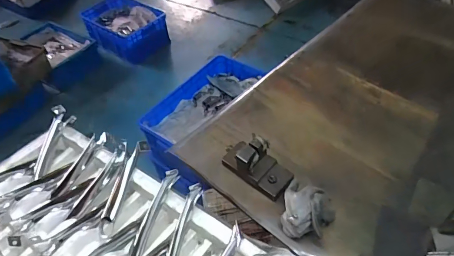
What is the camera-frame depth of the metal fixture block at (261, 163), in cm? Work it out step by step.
Opposite edges: (227, 148), (284, 190)
Physical span across the view ≈ 13.3 cm
Span in the image = √((284 − 227)² + (190 − 148)²) = 71 px
Focal length ≈ 350 px
Distance from the camera = focal length × physical span ÷ span in the image = 350 × 13.3 ÷ 71 = 65.6 cm
